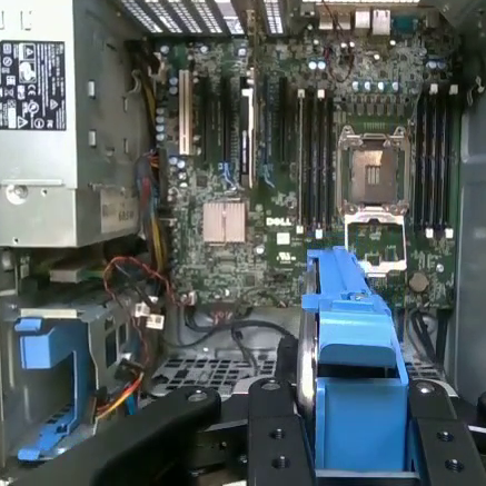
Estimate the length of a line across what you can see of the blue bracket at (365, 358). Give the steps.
Physical size ≈ 2.0 cm
Opposite edges: (318, 363), (401, 356)
Apparent size = √((401 - 318)² + (363 - 356)²) = 83 px
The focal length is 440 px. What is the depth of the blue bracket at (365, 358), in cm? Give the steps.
Distance = focal length × physical size / apparent size = 440 × 2.0 / 83 = 10.6 cm
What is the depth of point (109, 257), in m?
0.44
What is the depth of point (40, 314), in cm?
34.3
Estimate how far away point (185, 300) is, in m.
0.48
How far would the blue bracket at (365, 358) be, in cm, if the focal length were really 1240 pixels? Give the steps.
Distance = focal length × physical size / apparent size = 1240 × 2.0 / 83 = 29.9 cm
